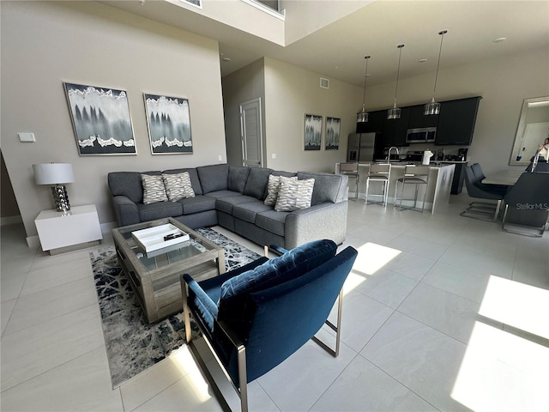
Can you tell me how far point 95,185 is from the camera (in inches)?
130

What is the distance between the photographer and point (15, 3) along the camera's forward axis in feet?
8.42

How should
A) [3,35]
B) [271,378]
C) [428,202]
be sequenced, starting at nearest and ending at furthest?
[271,378] → [3,35] → [428,202]

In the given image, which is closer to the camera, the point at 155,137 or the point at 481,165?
the point at 155,137

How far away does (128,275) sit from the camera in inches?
78.8

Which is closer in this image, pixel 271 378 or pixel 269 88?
pixel 271 378

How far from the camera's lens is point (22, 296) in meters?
1.91

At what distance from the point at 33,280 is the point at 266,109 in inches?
178

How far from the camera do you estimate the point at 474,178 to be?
387cm

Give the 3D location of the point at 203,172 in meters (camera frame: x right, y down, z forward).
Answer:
(-1.27, -0.61, 3.94)

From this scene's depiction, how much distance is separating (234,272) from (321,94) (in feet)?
19.1

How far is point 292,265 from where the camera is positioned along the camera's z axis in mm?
916

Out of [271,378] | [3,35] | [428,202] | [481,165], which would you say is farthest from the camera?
[481,165]

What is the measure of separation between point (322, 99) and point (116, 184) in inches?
206

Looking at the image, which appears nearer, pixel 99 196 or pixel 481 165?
pixel 99 196

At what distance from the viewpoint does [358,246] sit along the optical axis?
9.05ft

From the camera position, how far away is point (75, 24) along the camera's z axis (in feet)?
9.48

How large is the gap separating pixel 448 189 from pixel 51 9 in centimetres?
683

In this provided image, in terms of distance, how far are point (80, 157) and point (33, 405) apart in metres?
3.06

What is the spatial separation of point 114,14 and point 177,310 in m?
4.08

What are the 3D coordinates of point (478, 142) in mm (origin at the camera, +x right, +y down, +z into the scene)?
(4875, -1529, 5266)

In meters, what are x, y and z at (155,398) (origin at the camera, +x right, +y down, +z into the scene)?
(-0.60, 0.97, 1.11)

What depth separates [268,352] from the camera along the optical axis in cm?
88
